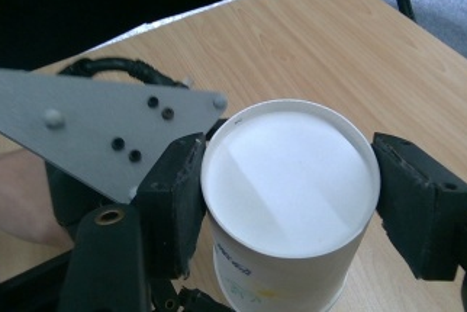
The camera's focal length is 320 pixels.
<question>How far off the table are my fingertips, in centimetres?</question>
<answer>The tool tip's height over the table is 19.3cm.</answer>
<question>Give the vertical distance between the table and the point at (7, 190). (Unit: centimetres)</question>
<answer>The point at (7, 190) is 13.0cm above the table.</answer>
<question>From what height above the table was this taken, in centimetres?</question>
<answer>The camera is 28.9cm above the table.</answer>
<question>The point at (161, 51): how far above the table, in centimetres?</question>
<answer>Measured up from the table, the point at (161, 51) is at 0.0cm.</answer>
